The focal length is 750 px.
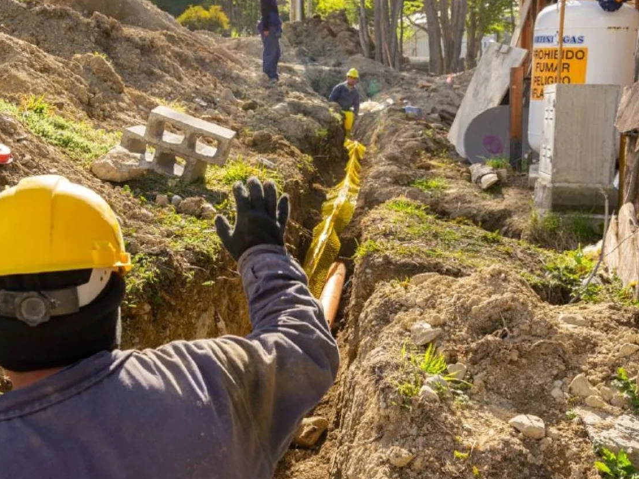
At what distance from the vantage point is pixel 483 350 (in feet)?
12.5

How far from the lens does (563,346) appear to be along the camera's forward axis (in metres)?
3.76

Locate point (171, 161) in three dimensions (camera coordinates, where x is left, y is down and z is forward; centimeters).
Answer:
(148, -78, 740)

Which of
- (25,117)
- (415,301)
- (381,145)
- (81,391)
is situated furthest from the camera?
(381,145)

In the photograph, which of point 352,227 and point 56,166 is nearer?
point 56,166

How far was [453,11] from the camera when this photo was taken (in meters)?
22.6

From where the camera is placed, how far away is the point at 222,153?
23.7ft

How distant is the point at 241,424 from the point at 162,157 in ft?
19.5

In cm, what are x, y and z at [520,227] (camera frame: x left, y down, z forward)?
(-191, -12, 717)

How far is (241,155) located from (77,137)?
233cm

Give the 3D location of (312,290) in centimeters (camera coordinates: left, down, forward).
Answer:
(7, 49, 725)

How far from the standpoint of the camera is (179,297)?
5.34 meters

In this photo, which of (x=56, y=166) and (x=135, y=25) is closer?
(x=56, y=166)

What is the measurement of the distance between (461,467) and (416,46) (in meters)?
54.3

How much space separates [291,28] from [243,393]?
2511 cm

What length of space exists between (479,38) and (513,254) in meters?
28.9

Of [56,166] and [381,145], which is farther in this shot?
[381,145]

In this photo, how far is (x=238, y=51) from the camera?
21.7 m

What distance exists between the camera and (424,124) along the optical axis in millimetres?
12957

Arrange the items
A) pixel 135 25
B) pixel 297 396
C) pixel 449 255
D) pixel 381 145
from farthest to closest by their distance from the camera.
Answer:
pixel 135 25 > pixel 381 145 > pixel 449 255 > pixel 297 396

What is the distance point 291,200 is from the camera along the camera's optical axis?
819 cm

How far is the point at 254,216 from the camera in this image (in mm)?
1934

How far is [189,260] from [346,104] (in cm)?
976
